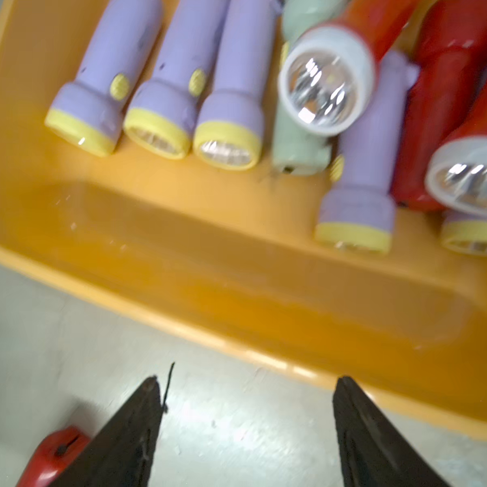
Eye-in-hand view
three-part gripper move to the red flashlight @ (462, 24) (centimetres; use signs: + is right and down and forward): 12.9, -12.4, 14.2
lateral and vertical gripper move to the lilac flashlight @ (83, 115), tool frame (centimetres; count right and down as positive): -11.6, -7.6
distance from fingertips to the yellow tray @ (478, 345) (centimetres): 16.7
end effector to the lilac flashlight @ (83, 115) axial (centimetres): 14.3
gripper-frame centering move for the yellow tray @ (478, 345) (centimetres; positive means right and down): 14.6, 4.6
